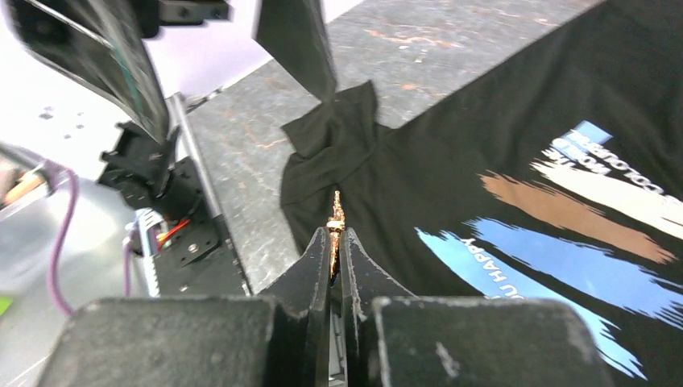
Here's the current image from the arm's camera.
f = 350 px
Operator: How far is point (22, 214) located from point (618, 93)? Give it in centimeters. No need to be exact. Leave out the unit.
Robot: 98
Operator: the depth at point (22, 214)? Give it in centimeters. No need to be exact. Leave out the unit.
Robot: 66
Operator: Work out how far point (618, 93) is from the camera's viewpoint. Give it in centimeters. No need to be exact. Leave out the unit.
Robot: 41
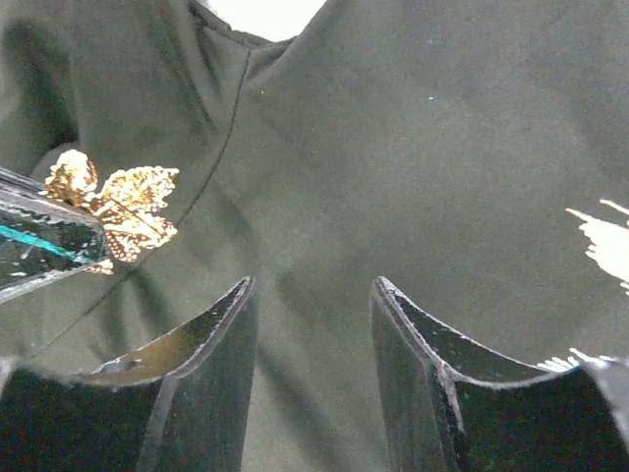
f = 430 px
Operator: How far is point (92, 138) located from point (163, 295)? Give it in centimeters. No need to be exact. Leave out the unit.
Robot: 7
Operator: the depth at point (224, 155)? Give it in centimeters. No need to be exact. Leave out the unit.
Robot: 18
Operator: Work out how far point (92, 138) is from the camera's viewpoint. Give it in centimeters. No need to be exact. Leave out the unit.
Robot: 18
